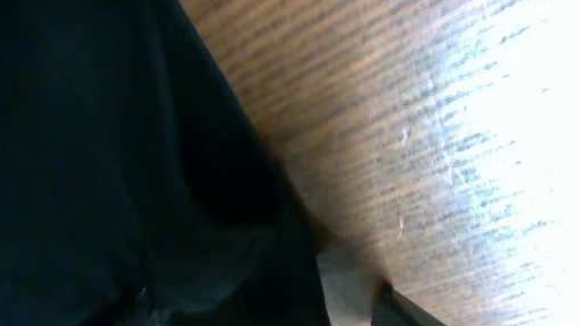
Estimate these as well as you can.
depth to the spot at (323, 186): 80 mm
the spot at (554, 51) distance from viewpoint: 66 mm
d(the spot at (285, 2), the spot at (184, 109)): 27 mm
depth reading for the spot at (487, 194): 80 mm
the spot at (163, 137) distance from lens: 72 mm
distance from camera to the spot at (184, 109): 70 mm
